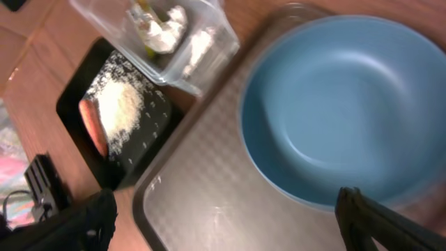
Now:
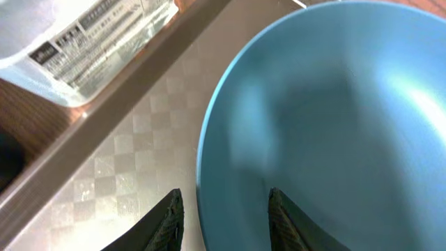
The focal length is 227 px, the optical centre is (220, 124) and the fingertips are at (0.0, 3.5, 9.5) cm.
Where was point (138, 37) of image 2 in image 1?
[219, 61]
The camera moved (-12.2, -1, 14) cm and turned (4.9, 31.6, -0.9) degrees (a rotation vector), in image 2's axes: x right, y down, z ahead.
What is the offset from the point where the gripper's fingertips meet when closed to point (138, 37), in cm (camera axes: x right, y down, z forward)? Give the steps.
Match in image 1: (219, 61)
Lens distortion: small
With the camera's turn undone = (219, 61) rotated by (-4.9, -31.6, 0.9) degrees = (82, 72)
Shift in x = 82 − 138 = -56 px
Pixels from centre = 82 − 220 = -138 px
Depth = (focal length × move right − pixels from centre × move ahead) / shift = (227 × (-12.2) − (-138) × 14) / (-56) = (-2769.4 − (-1932)) / (-56) = -837.4 / (-56) = 15.0 cm
Right of the camera = (x − centre x) × depth / focal length = (138 − 220) × 15.0 / 227 = -5.4 cm
Down from the camera = (y − centre y) × depth / focal length = (37 − 124) × 15.0 / 227 = -5.7 cm
From the fingertips = (right, down, depth) − fingertips = (-5.4, -5.7, 15.0) − (0.0, 3.5, 9.5) = (-5.4, -9.2, 5.5) cm
Would the fingertips close on that exact spot? no
